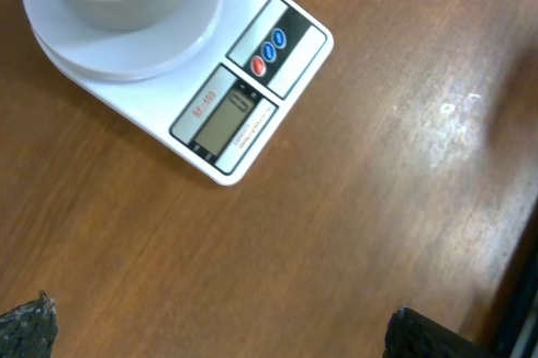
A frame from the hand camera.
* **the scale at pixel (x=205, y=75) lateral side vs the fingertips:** Left
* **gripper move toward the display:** 0.006 metres to the right, 0.014 metres up, 0.198 metres forward
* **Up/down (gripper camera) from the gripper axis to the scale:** Up
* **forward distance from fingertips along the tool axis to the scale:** 0.208 metres
